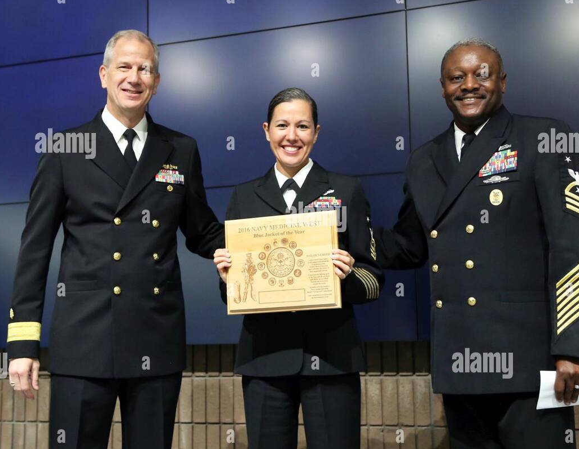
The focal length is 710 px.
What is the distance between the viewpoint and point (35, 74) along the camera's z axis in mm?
4480

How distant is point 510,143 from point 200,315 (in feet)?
7.20

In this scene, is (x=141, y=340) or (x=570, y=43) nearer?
(x=141, y=340)

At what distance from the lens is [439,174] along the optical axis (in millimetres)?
2639

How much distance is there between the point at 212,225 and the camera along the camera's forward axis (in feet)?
9.54

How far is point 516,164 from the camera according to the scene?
96.7 inches

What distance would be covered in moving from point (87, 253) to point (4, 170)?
221 cm

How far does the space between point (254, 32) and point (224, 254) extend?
6.37 ft

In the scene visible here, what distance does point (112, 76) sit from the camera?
2709 mm

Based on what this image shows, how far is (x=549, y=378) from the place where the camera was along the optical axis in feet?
7.46

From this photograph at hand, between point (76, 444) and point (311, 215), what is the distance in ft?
3.70

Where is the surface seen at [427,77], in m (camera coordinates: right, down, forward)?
(0.74, -0.79, 3.78)

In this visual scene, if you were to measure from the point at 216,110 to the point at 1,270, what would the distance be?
5.51ft

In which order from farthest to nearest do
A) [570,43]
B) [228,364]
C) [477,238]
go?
1. [228,364]
2. [570,43]
3. [477,238]

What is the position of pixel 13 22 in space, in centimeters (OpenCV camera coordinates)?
(-174, -128, 457)

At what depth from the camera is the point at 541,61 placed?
3579 mm

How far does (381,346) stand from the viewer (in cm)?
395

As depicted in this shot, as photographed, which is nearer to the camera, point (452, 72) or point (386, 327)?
point (452, 72)

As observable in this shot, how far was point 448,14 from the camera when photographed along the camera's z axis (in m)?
3.75

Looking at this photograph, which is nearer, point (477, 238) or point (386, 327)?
point (477, 238)

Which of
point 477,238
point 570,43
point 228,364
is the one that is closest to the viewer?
point 477,238

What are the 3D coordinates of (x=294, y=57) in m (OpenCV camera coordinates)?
(0.03, -0.95, 4.03)

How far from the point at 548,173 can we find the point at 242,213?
111cm
